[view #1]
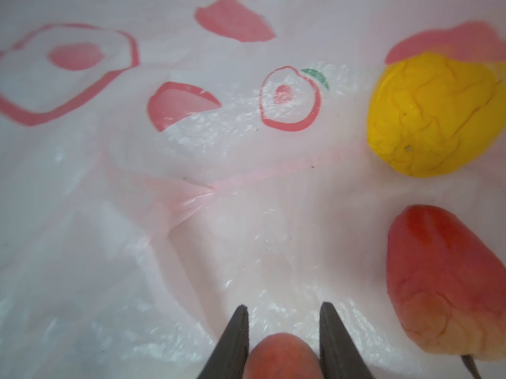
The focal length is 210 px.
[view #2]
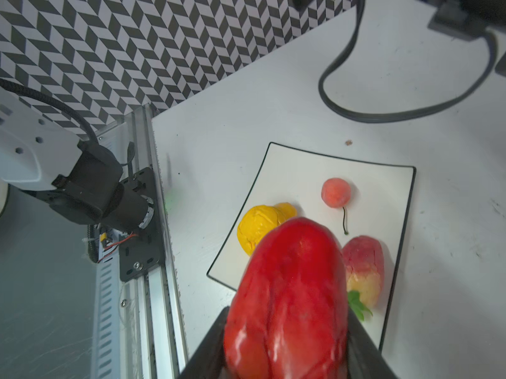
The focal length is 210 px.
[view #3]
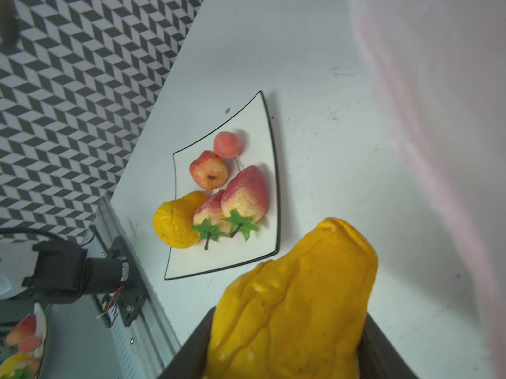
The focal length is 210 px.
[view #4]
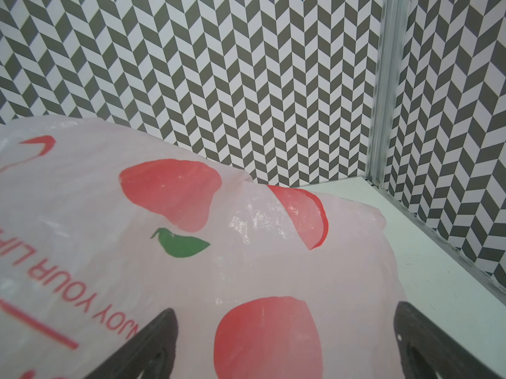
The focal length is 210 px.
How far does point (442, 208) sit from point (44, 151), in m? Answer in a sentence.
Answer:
The direct distance between point (44, 151) and point (442, 208) works out to 0.457 m.
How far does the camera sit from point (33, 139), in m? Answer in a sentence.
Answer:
The scene depth at point (33, 139) is 0.134 m.
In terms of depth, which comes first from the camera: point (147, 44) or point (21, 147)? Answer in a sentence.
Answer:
When point (147, 44) and point (21, 147) are compared by distance to the camera, the closer is point (21, 147).
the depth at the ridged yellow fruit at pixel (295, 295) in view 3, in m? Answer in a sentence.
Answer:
The ridged yellow fruit at pixel (295, 295) in view 3 is at a depth of 0.070 m.
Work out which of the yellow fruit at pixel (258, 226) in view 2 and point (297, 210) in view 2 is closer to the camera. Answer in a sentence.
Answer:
Out of the yellow fruit at pixel (258, 226) in view 2 and point (297, 210) in view 2, closest to the camera is the yellow fruit at pixel (258, 226) in view 2.
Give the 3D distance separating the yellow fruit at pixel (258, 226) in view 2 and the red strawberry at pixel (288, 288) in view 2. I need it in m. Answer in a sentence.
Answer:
The actual distance between the yellow fruit at pixel (258, 226) in view 2 and the red strawberry at pixel (288, 288) in view 2 is close to 0.168 m.
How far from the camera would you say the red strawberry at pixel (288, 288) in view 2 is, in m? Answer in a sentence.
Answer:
The distance from the camera to the red strawberry at pixel (288, 288) in view 2 comes out to 0.070 m.
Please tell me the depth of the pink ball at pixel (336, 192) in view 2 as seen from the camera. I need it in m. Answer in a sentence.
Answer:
Relative to the camera, the pink ball at pixel (336, 192) in view 2 sits at a depth of 0.261 m.
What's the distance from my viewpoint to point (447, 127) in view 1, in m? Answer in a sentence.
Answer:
The camera is separated from point (447, 127) in view 1 by 0.096 m.
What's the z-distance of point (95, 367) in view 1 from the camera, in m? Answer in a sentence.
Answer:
The camera is separated from point (95, 367) in view 1 by 0.205 m.
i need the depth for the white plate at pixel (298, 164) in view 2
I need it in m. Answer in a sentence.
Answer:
Looking through the camera, the white plate at pixel (298, 164) in view 2 is about 0.337 m away.
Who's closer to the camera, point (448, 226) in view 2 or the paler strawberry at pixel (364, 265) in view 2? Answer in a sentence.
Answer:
Between the paler strawberry at pixel (364, 265) in view 2 and point (448, 226) in view 2, the nearer to the camera turns out to be the paler strawberry at pixel (364, 265) in view 2.
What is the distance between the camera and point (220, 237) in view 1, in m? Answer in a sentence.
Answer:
The z-distance from the camera to point (220, 237) in view 1 is 0.176 m.
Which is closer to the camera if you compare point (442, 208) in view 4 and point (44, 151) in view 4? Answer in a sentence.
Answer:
Out of point (442, 208) in view 4 and point (44, 151) in view 4, closest to the camera is point (44, 151) in view 4.
